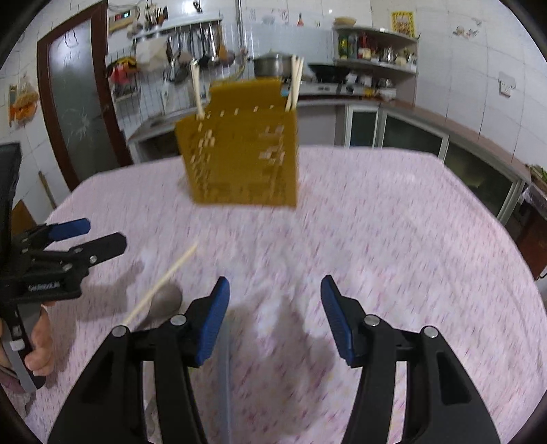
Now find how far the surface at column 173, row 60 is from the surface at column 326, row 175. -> 110.9 cm
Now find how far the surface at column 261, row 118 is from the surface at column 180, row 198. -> 18.9 cm
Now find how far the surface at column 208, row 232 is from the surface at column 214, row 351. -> 14.6 cm
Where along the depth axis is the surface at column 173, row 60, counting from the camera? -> 79.5 cm
